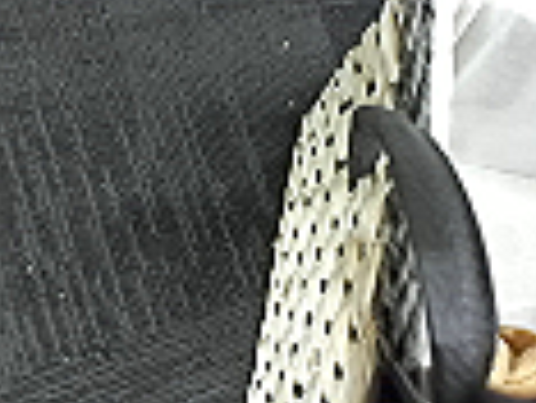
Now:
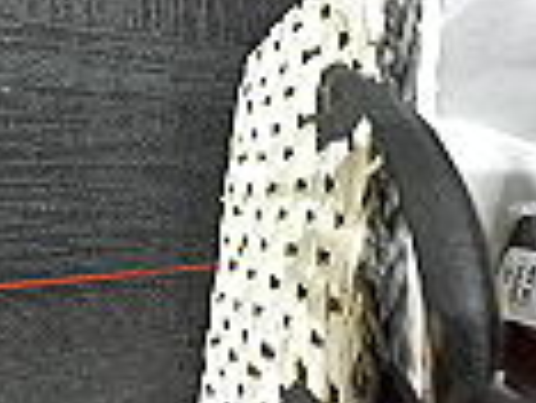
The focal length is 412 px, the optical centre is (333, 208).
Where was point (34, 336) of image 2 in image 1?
out of view
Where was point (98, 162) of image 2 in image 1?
out of view
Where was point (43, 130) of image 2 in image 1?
out of view
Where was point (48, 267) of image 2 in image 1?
out of view
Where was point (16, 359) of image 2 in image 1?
out of view
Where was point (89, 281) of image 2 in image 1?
out of view
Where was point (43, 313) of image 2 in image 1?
out of view
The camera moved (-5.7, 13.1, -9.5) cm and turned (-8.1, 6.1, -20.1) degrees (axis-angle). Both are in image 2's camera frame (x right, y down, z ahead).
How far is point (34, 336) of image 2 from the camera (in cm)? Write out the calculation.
Same point in image 1: out of view, so can't triangulate
Depth by eye ≈ 30.9 cm
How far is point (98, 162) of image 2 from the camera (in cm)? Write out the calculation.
Same point in image 1: out of view, so can't triangulate
Depth by eye ≈ 32.0 cm
